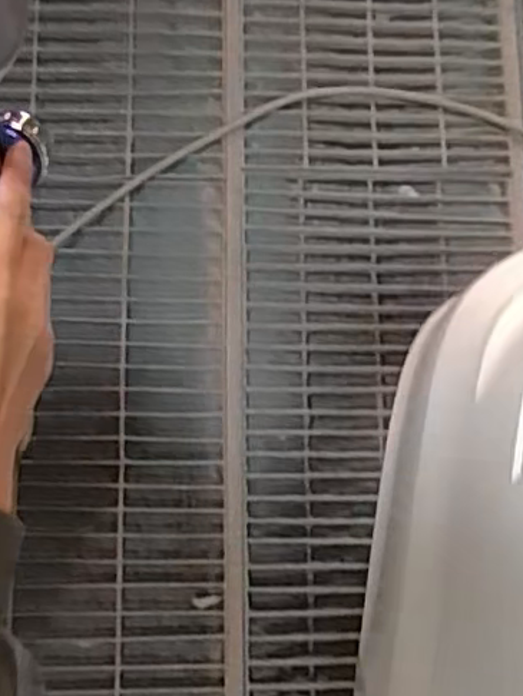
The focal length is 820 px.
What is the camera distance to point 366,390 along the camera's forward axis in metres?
1.540

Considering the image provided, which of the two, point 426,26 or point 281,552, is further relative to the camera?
point 426,26

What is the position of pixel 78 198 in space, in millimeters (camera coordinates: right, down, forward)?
(-354, -286, 1551)

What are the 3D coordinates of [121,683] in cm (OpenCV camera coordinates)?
(-23.8, 56.7, 134.9)

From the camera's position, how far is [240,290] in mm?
1541

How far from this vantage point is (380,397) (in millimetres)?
1541

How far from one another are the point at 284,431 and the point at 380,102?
2.382 feet

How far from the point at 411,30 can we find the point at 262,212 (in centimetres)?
52.2

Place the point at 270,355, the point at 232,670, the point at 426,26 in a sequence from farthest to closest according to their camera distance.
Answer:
the point at 426,26 → the point at 270,355 → the point at 232,670

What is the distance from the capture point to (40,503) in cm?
140.7

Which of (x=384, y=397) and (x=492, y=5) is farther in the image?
(x=492, y=5)

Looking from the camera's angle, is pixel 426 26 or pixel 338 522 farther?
pixel 426 26

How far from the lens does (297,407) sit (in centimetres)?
151.3

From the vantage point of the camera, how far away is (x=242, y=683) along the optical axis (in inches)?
54.05

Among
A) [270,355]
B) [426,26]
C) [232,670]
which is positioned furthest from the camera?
[426,26]

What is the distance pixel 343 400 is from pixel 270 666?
0.487 m

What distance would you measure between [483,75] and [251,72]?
475mm

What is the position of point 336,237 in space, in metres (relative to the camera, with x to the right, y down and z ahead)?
(0.143, -0.217, 1.633)

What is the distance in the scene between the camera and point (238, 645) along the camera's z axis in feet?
4.547

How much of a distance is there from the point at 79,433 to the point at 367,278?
63.2cm

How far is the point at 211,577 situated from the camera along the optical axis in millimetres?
1409

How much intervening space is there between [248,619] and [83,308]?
0.632 meters

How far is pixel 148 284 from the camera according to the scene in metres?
1.530
